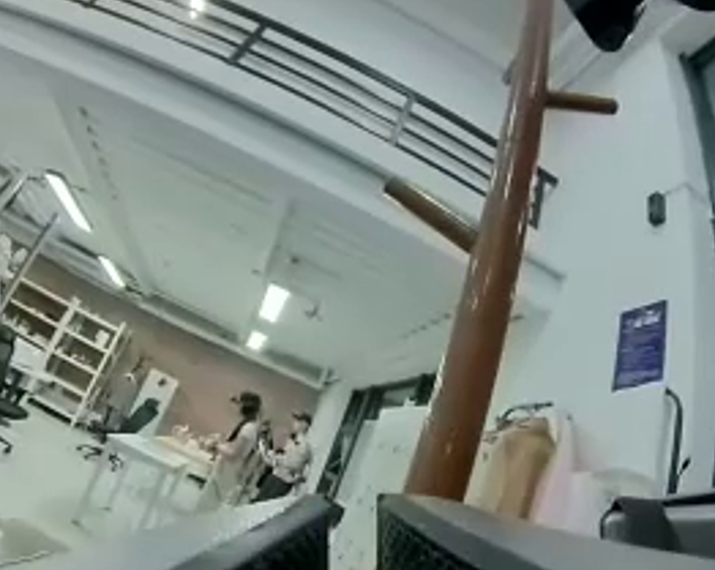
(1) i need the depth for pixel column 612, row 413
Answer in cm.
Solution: Looks like 139.4 cm.
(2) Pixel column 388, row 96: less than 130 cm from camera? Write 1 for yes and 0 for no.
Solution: 0
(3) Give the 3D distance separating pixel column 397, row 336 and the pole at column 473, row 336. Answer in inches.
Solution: roughly 184.2 in
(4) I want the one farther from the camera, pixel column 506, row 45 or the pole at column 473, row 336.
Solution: Pixel column 506, row 45, I'd say.
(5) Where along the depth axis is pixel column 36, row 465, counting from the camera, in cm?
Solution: Around 334.8 cm.
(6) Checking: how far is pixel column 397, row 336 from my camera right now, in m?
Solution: Estimated at 4.846 m.
